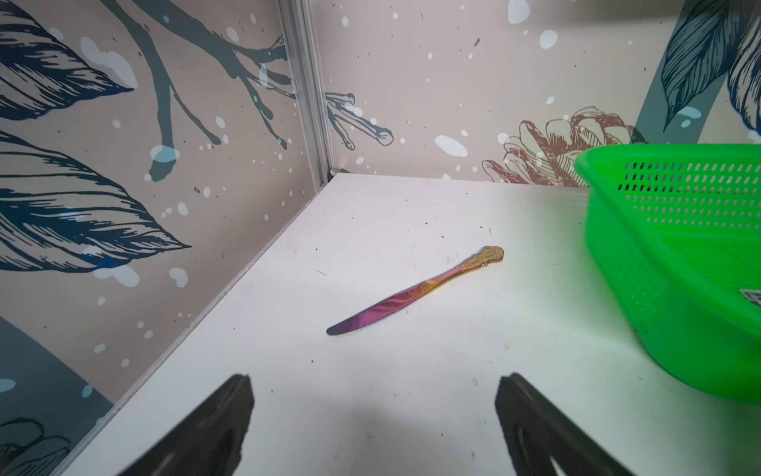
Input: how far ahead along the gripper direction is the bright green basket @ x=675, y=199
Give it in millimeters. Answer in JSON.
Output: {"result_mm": 233}
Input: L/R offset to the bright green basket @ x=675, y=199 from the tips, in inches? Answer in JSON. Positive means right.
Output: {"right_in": 13.9}
